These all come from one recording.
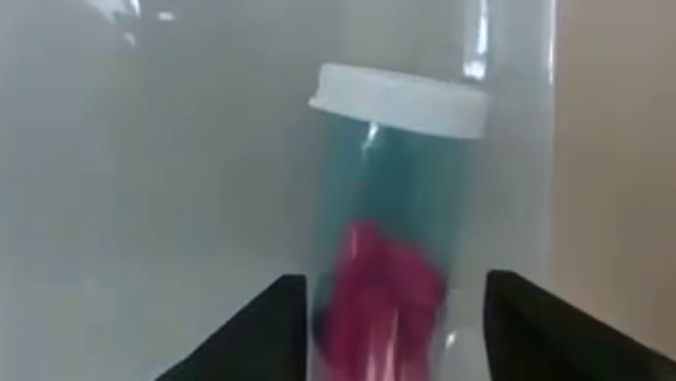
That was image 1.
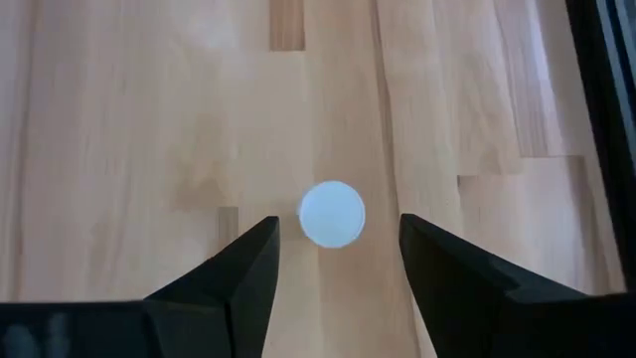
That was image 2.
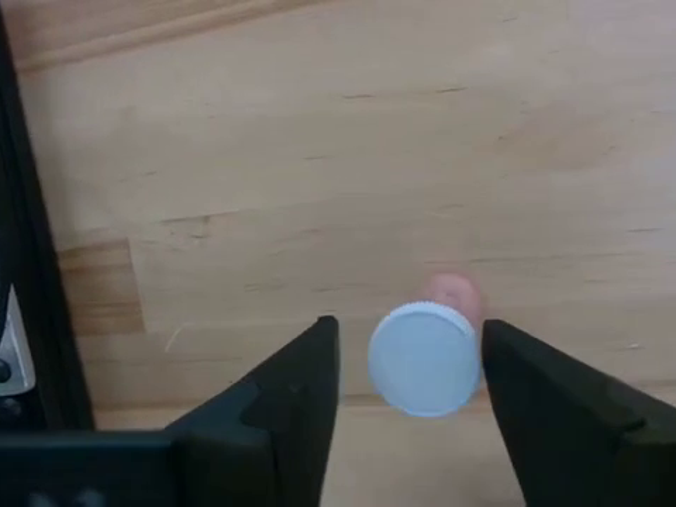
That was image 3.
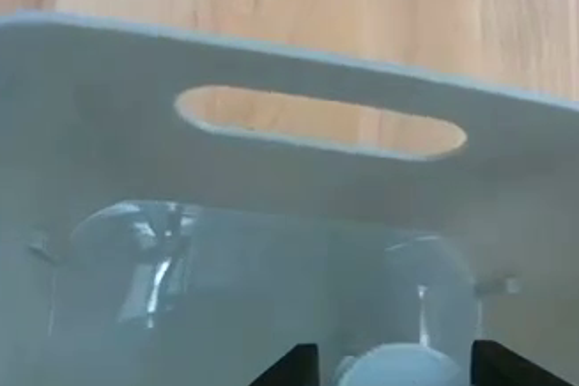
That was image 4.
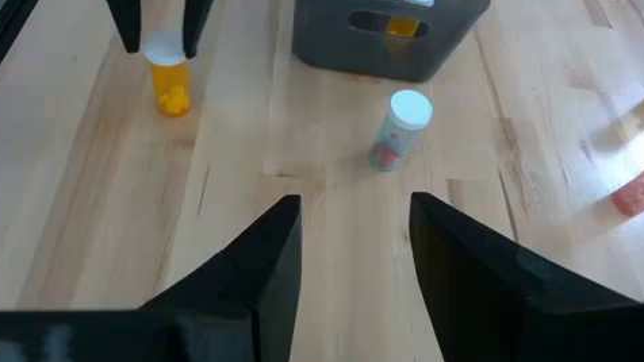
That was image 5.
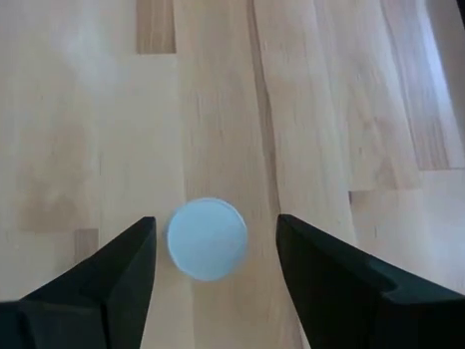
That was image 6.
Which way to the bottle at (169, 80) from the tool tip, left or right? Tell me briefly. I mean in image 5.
Hmm, left.
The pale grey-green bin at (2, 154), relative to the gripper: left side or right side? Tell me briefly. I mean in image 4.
Going by the photo, left.
